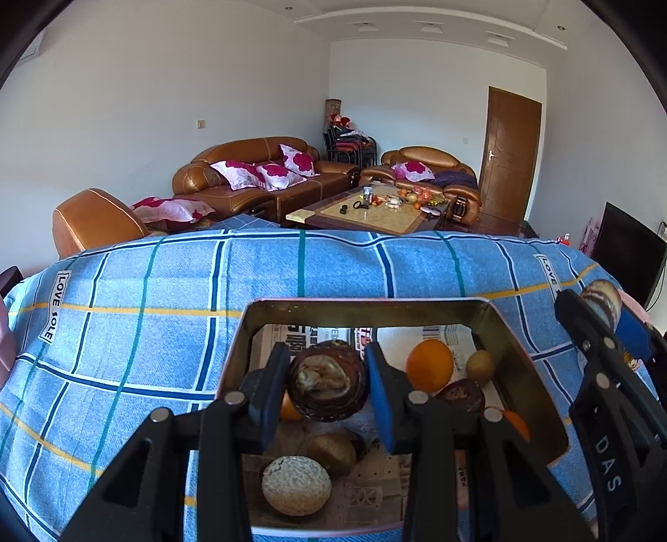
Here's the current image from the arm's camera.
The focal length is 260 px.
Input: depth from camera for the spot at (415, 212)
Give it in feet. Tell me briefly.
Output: 5.1ft from the camera.
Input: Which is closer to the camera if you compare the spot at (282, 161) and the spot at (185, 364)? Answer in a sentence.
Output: It looks like the spot at (185, 364) is nearer.
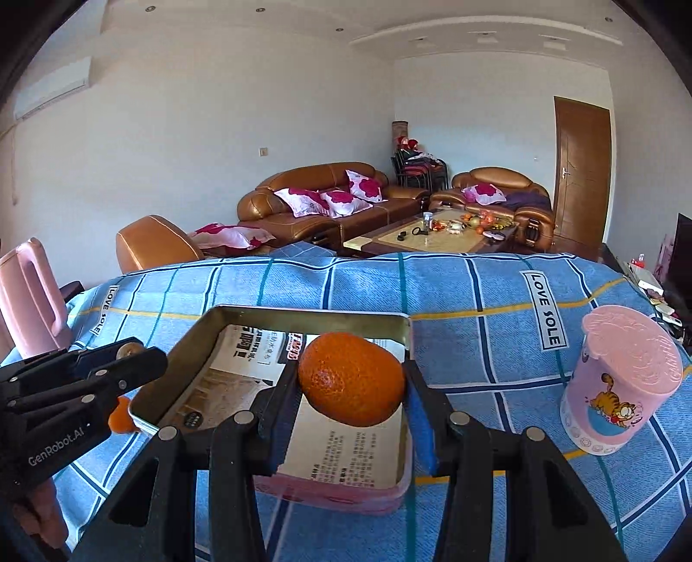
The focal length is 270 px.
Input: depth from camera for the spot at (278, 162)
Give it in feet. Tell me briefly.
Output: 8.3ft from the camera.
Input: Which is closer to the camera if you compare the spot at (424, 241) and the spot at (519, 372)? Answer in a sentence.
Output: It looks like the spot at (519, 372) is nearer.
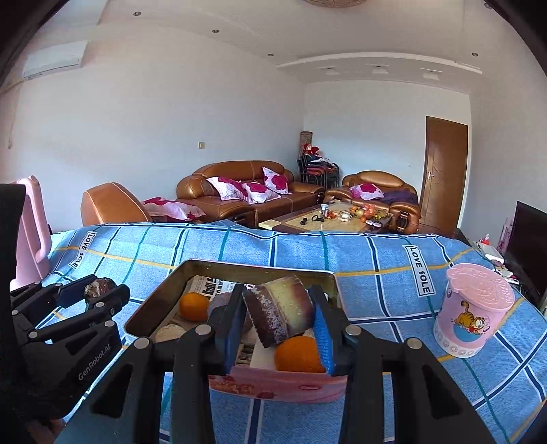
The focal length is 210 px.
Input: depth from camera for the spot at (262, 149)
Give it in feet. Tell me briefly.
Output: 11.2ft from the camera.
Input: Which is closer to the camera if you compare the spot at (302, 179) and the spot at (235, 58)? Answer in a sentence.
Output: It looks like the spot at (235, 58) is nearer.
